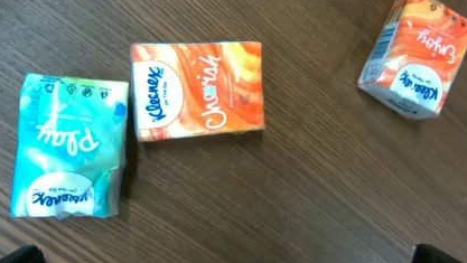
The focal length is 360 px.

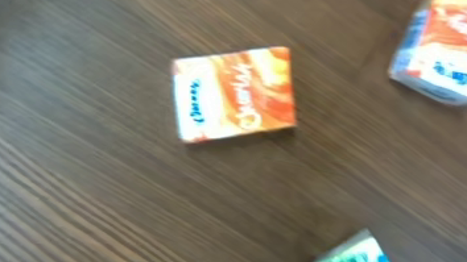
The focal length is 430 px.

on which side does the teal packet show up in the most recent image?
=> right
